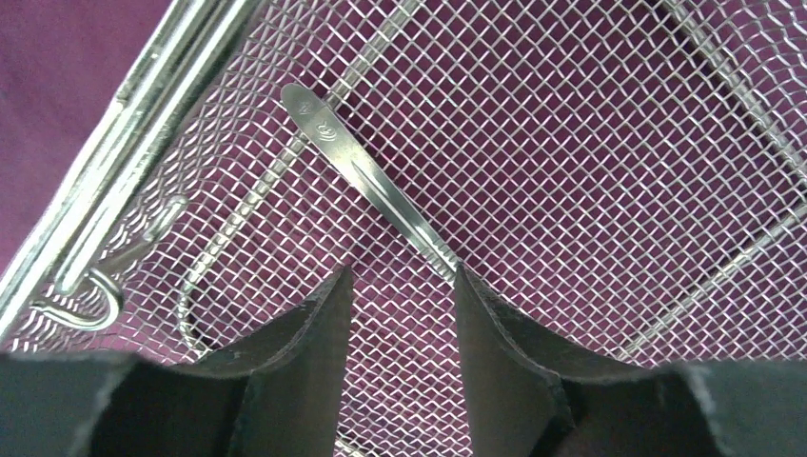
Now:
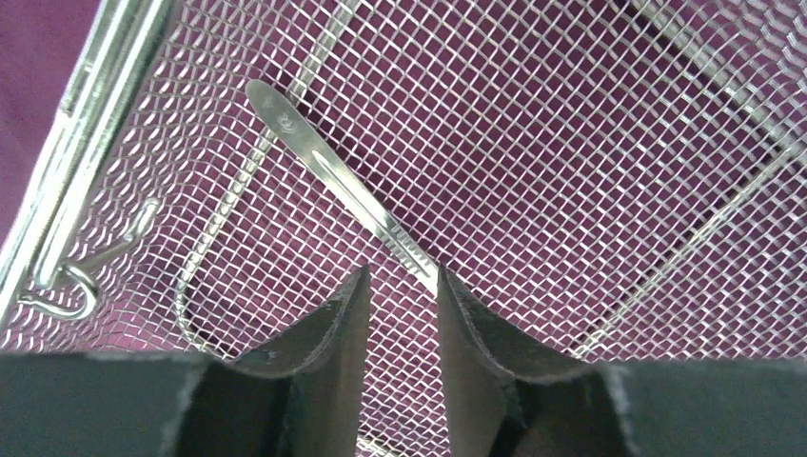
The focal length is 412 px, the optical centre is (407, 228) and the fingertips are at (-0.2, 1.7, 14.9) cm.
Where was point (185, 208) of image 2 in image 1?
[202, 205]
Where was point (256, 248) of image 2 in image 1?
[275, 254]
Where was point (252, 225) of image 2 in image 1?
[274, 229]
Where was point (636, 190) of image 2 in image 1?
[654, 206]
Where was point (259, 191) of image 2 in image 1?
[286, 194]
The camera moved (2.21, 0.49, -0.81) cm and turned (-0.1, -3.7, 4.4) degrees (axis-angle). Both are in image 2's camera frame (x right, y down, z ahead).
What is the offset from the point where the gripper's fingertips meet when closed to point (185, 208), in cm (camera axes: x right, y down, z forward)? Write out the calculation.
In image 1: (202, 205)
Lens distortion: small
Without the rotation = (202, 205) rotated by (0.1, 3.7, -4.4) degrees = (233, 219)
Shift in x = 233 - 185 = 48 px
Pixels from centre = 233 - 407 = -174 px
Depth = (focal length * move right - pixels from centre * move ahead) / shift = (412 * 2.21 - (-174) * (-0.81)) / 48 = (910.52 - 140.94) / 48 = 769.58 / 48 = 16.0 cm
Right of the camera = (x - centre x) * depth / focal length = (185 - 407) * 16.0 / 412 = -8.6 cm
Down from the camera = (y - centre y) * depth / focal length = (208 - 228) * 16.0 / 412 = -0.8 cm
From the fingertips = (right, down, depth) - fingertips = (-8.6, -0.8, 16.0) - (-0.2, 1.7, 14.9) = (-8.4, -2.5, 1.1) cm
Is that point where the fingertips would close? no
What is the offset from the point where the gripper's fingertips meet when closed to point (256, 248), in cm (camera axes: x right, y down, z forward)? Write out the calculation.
In image 1: (275, 254)
Lens distortion: small
Without the rotation = (275, 254) rotated by (0.1, 3.7, -4.4) degrees = (306, 262)
Shift in x = 306 - 256 = 50 px
Pixels from centre = 306 - 407 = -101 px
Depth = (focal length * move right - pixels from centre * move ahead) / shift = (412 * 2.21 - (-101) * (-0.81)) / 50 = (910.52 - 81.81) / 50 = 828.71 / 50 = 16.6 cm
Right of the camera = (x - centre x) * depth / focal length = (256 - 407) * 16.6 / 412 = -6.1 cm
Down from the camera = (y - centre y) * depth / focal length = (248 - 228) * 16.6 / 412 = 0.8 cm
From the fingertips = (right, down, depth) - fingertips = (-6.1, 0.8, 16.6) - (-0.2, 1.7, 14.9) = (-5.9, -0.9, 1.7) cm
Is that point where the fingertips would close? no
